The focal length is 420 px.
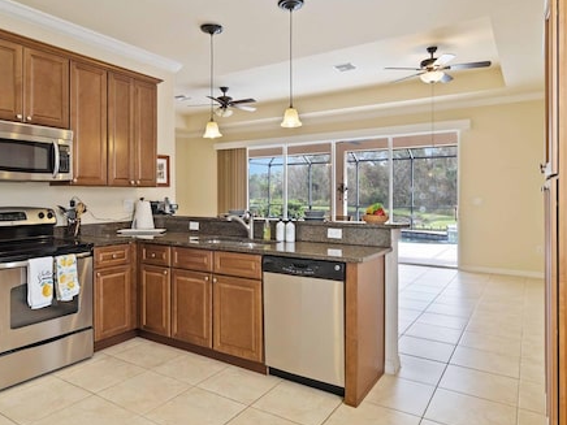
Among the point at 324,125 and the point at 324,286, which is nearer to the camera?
the point at 324,286

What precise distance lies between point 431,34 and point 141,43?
3168 millimetres

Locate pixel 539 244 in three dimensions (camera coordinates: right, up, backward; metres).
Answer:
(3.74, -0.48, -6.47)

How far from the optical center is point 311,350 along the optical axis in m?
2.74

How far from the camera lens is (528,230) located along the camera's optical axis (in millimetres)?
6535

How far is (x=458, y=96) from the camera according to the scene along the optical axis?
21.8 feet

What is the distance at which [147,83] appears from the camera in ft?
13.3

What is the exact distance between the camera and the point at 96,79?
355 cm

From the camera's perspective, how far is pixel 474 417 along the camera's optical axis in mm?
2516

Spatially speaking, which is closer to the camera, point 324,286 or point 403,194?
point 324,286

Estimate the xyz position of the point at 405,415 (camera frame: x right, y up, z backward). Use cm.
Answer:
(70, -119, -252)

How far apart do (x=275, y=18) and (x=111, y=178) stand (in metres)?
2.05

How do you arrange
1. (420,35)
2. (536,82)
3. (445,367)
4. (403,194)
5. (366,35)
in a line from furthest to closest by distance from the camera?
(403,194) → (536,82) → (420,35) → (366,35) → (445,367)

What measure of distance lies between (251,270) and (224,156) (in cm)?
690

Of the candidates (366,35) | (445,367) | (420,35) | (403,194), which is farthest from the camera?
(403,194)

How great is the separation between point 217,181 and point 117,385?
7169 millimetres

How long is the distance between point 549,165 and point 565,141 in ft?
1.23

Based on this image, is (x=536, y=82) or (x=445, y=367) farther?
(x=536, y=82)

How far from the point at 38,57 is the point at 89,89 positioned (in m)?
0.48

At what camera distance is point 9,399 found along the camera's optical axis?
2.49m

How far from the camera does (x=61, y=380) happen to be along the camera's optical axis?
2786mm

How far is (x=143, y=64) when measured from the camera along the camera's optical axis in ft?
14.2

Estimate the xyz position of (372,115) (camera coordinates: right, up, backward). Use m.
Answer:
(1.58, 1.76, -7.62)
